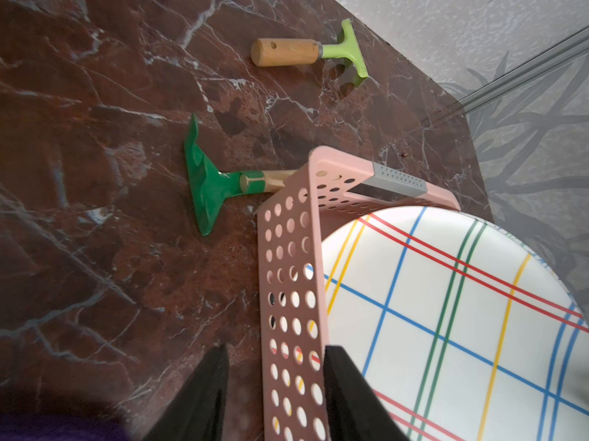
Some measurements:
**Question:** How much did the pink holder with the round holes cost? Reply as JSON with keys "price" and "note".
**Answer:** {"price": null, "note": "can't tell the price from the photo"}

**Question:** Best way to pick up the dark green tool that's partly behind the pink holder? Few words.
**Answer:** Grip the handle, clear of the holder

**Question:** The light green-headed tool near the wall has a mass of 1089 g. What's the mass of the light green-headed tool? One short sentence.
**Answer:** Its mass is 1089 g.

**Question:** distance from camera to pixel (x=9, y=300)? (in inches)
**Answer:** About 4.5 in from the camera.

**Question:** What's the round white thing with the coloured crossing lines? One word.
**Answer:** Plate

